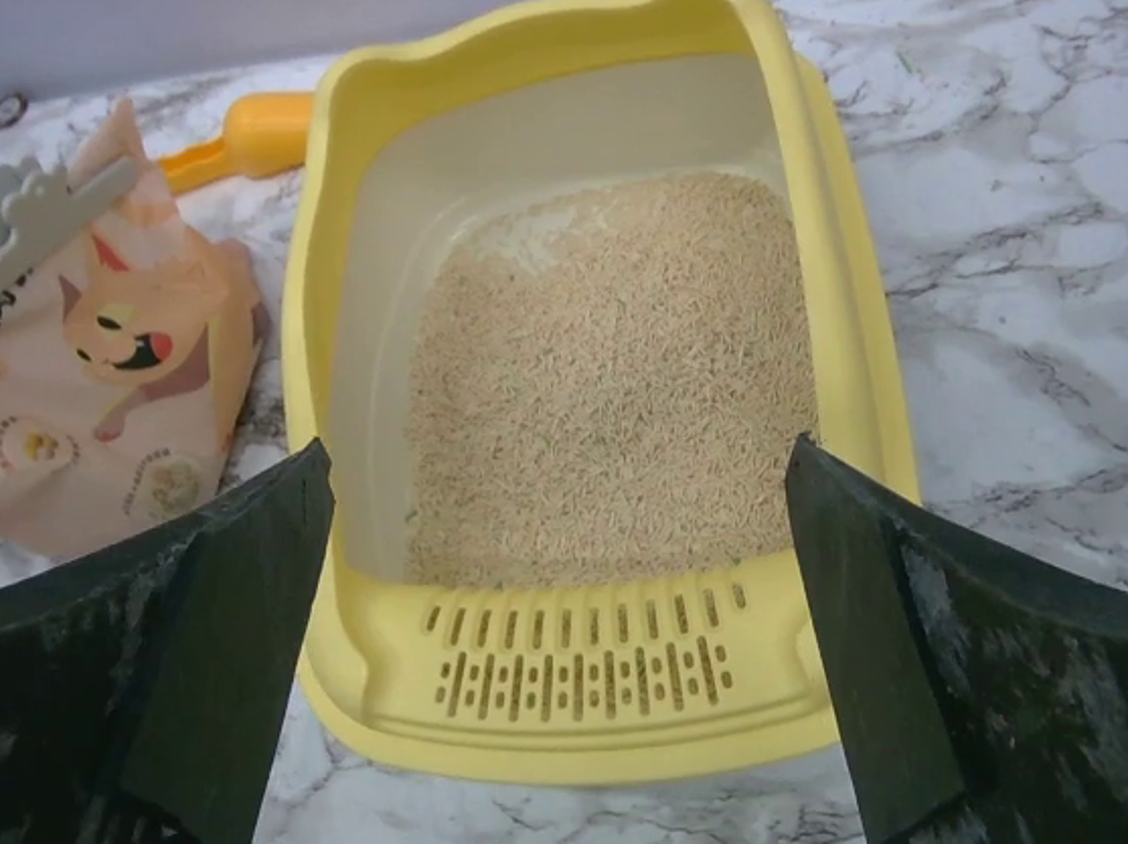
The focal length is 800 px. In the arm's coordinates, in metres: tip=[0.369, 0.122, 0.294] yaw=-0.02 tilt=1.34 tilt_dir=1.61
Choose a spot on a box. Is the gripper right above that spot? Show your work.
Box: at (586, 685)
Where the gripper would land: (702, 620)
Gap right in the picture ≈ -0.048 m
Gap up in the picture ≈ -0.023 m
Picture right, in the arm's axes = (cos(yaw), sin(yaw)) = (cos(-0.02), sin(-0.02)) = (1.000, -0.020)
Picture up, in the arm's axes = (-sin(yaw), cos(yaw)) = (0.020, 1.000)
Move = gap right × picture right + gap up × picture up = -0.048 × (1.000, -0.020) + (-0.023) × (0.020, 1.000) = (-0.048, -0.022) m
Target = tip + move = (0.369, 0.122) + (-0.048, -0.022) = (0.321, 0.100) m
Length of the move = √((-0.048)² + (-0.022)²) = 0.053 m
Lined up (within 0.02 m)? 0.053 ≥ 0.02, so no
